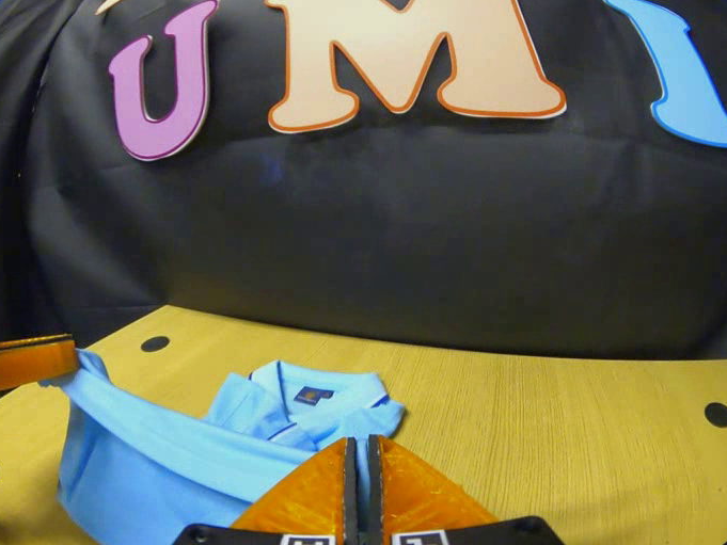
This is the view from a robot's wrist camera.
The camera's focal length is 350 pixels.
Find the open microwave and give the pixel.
can't see any open microwave

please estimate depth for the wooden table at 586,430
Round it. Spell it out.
twenty-seven centimetres

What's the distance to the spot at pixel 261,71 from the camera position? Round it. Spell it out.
thirty-eight centimetres

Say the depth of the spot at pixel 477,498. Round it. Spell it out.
twenty-one centimetres

